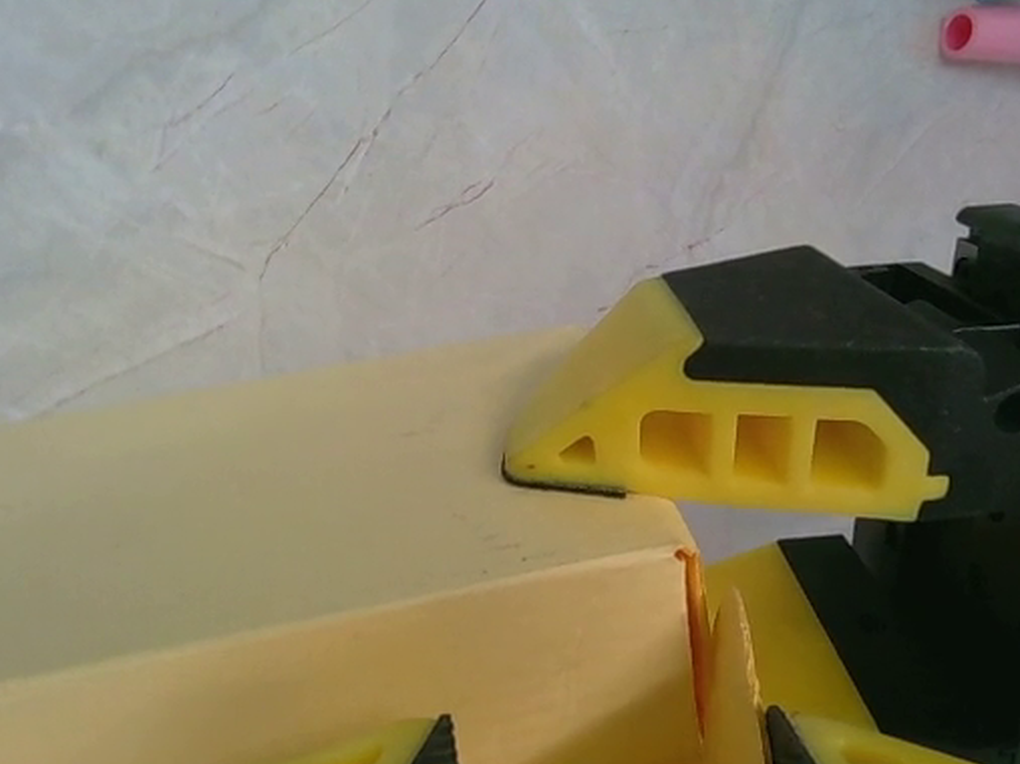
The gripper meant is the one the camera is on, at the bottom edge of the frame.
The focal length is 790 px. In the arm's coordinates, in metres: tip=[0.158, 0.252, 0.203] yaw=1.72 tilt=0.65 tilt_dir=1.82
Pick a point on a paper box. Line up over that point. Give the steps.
Paper box: at (262, 561)
Going straight down, the gripper lands at: (519, 677)
Gap right in the image: about -0.023 m
Gap up in the image: about 0.013 m
Image right, in the arm's axes = (cos(yaw), sin(yaw)) = (cos(1.72), sin(1.72)) = (-0.149, 0.989)
Image up, in the arm's axes = (-sin(yaw), cos(yaw)) = (-0.989, -0.149)
Move = gap right * image right + gap up * image up = -0.023 * (-0.149, 0.989) + 0.013 * (-0.989, -0.149) = (-0.009, -0.025) m
Target = tip + move = (0.158, 0.252) + (-0.009, -0.025) = (0.149, 0.227) m
Distance to move = sqrt((-0.009)^2 + (-0.025)^2) = 0.027 m
Lined up before moving (within 0.02 m)? 0.027 >= 0.02, so no
